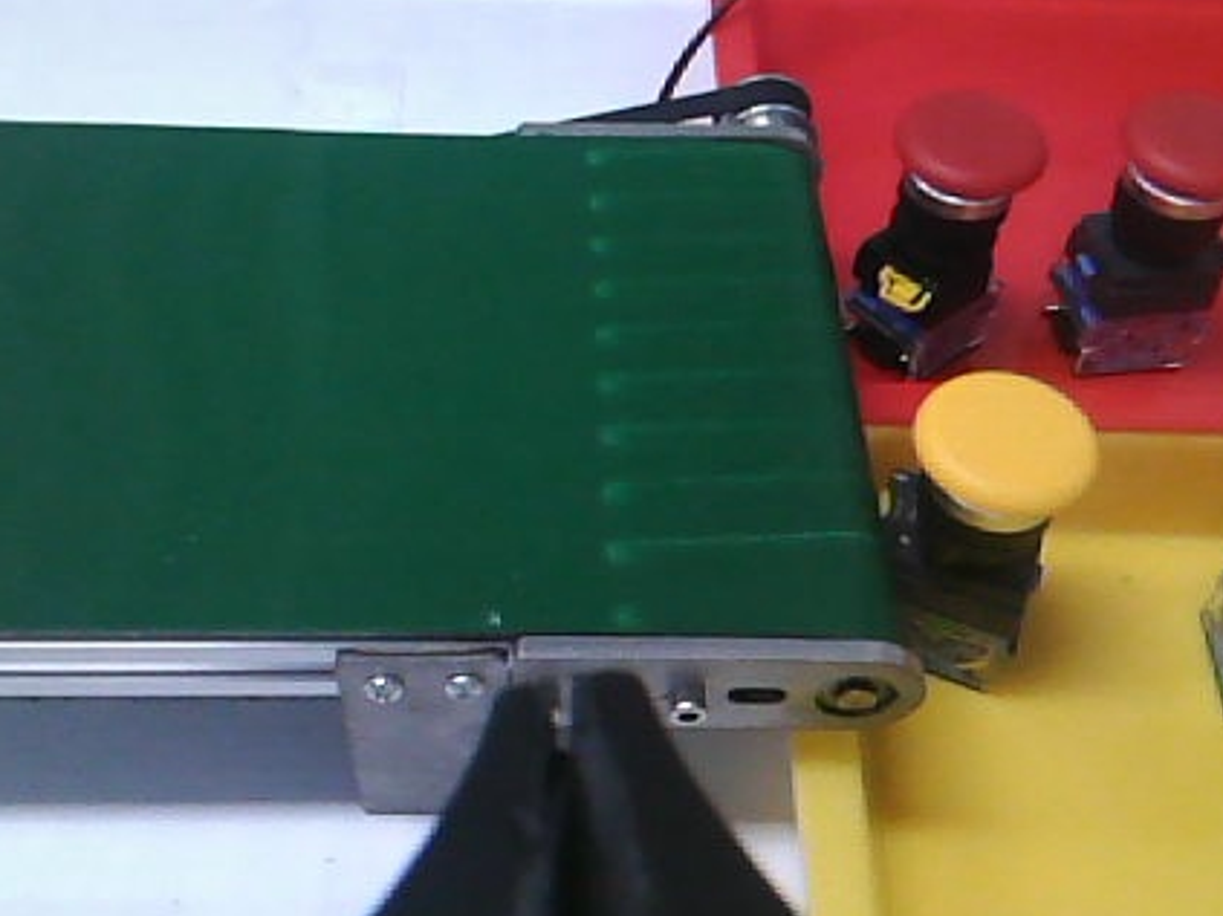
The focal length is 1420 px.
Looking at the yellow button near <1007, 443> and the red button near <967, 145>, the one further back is the red button.
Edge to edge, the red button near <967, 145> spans 4 centimetres.
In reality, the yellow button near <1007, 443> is 4 centimetres wide.
